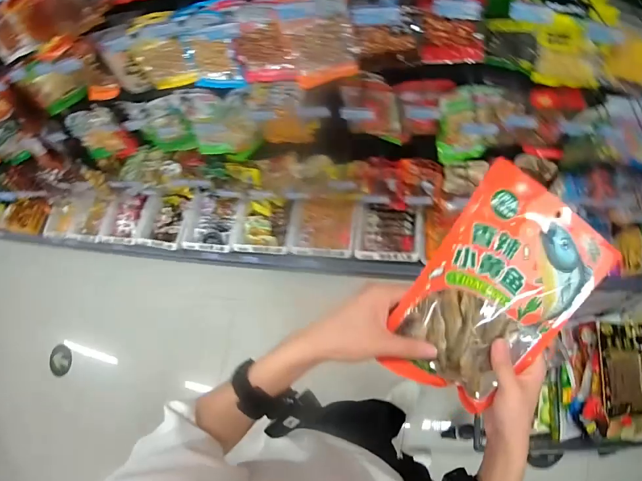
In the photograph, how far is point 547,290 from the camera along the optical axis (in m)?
0.355

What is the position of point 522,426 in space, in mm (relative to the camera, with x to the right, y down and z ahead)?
(211, 194, 354)

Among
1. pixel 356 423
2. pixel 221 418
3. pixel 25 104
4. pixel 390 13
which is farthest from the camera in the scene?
pixel 25 104

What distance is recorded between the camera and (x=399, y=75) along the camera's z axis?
960 millimetres

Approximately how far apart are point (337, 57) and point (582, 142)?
758mm

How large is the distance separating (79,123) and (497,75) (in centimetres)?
136.5

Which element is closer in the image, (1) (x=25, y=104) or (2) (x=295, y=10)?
(2) (x=295, y=10)

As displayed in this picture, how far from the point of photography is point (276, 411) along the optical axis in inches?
16.27

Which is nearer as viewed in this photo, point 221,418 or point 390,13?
point 221,418

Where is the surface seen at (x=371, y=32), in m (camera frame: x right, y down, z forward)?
(0.114, -0.466, 0.819)

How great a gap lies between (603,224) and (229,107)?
155.3 centimetres

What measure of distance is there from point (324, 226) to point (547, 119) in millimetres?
962

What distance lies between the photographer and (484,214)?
14.30 inches

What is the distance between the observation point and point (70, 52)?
94.2 cm

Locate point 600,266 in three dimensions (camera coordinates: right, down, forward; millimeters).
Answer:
(282, 26, 337)

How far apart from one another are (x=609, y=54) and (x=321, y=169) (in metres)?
0.943

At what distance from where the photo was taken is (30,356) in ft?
5.447

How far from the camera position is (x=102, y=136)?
50.54 inches

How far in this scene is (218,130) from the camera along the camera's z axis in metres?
1.208

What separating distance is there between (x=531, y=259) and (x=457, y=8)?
21.54 inches

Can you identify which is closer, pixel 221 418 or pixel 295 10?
pixel 221 418

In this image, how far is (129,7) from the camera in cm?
93.8

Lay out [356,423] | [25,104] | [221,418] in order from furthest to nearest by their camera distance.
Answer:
[25,104] > [356,423] > [221,418]
